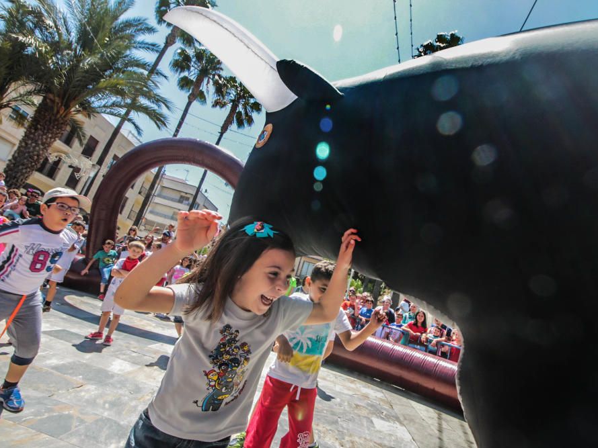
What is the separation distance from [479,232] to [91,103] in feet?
43.4

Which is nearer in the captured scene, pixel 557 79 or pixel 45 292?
pixel 557 79

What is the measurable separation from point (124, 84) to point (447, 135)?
38.8 feet

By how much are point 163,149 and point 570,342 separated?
15.6 feet

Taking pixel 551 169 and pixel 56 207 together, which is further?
pixel 56 207

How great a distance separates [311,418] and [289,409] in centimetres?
15

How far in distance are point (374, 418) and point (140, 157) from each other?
457 cm

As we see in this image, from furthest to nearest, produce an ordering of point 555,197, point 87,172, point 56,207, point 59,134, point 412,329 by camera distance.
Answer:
point 87,172, point 59,134, point 412,329, point 56,207, point 555,197

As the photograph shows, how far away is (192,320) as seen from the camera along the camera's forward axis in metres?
1.39

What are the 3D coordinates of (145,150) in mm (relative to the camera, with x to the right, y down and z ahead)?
(-2106, -1009, 4868)

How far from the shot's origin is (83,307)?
6.52 m

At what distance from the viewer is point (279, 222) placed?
1.28 m

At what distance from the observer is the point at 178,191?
48156mm

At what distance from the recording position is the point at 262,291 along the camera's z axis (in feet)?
4.45

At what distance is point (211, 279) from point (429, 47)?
1488 cm

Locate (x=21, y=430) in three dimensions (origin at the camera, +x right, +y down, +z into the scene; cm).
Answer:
(-178, 133, 230)

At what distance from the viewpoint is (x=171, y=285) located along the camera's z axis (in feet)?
4.62

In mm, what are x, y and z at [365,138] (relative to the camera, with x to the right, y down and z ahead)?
(203, -260, 1049)

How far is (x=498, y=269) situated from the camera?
829 mm

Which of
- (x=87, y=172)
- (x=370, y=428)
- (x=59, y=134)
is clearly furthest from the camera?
(x=87, y=172)

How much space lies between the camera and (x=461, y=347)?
0.99 m

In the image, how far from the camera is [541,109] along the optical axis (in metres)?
0.82
